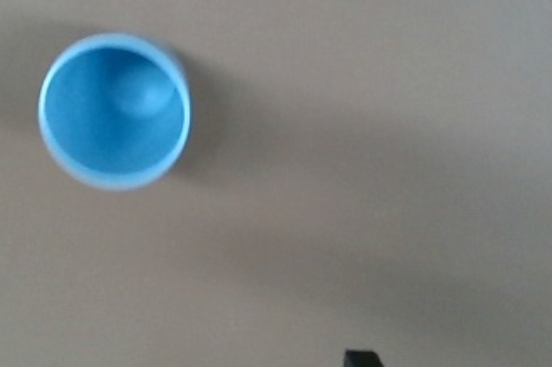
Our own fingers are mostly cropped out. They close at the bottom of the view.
Q1. Alignment to the light-blue cup, two components please: lateral and vertical. I need it in millimeters. Number only. Use signs: + is left and down.
A1. (45, -44)

Q2. How much reach is still needed along the approach axis to get level with the light-blue cup (millimeters)? Number only.
A2. 280

